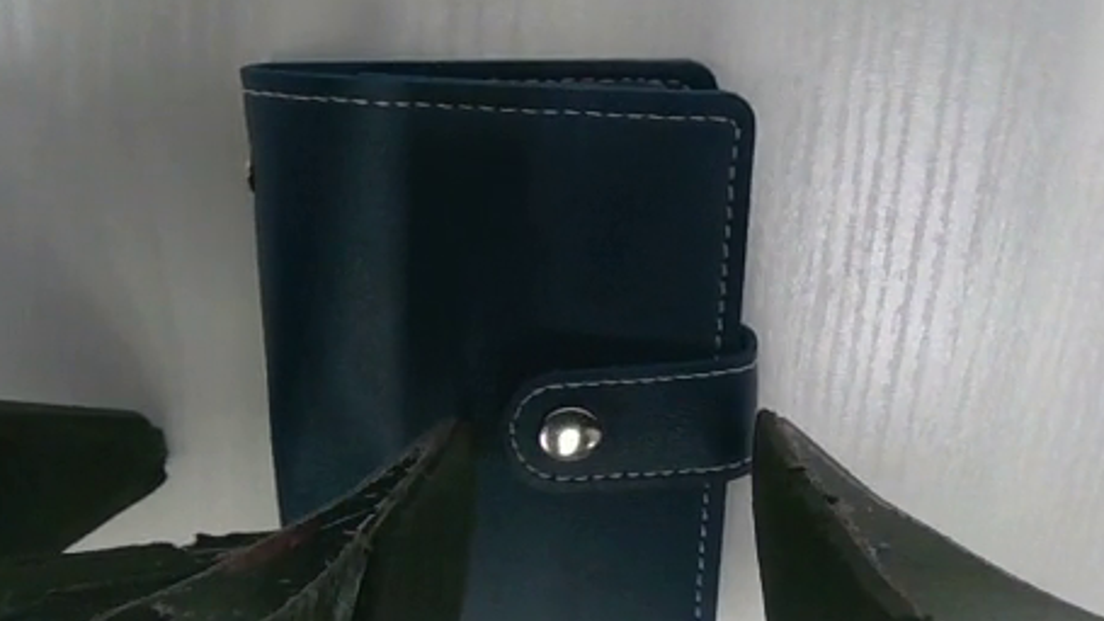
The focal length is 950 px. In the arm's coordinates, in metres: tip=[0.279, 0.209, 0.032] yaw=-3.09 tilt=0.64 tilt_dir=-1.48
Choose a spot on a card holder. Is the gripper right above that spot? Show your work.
Card holder: at (488, 265)
Going straight down, the gripper lands at: (614, 435)
Offset right in the image ≈ -0.020 m
Offset up in the image ≈ 0.027 m
Image right, in the arm's axes = (cos(yaw), sin(yaw)) = (cos(-3.09), sin(-3.09)) = (-0.999, -0.052)
Image up, in the arm's axes = (-sin(yaw), cos(yaw)) = (0.052, -0.999)
Move = offset right · image right + offset up · image up = -0.020 · (-0.999, -0.052) + 0.027 · (0.052, -0.999) = (0.021, -0.026) m
New position = tip + move = (0.279, 0.209) + (0.021, -0.026) = (0.300, 0.183) m
Distance to move = √(0.021² + (-0.026)²) = 0.033 m
Lined up (within 0.02 m)? 0.033 ≥ 0.02, so no
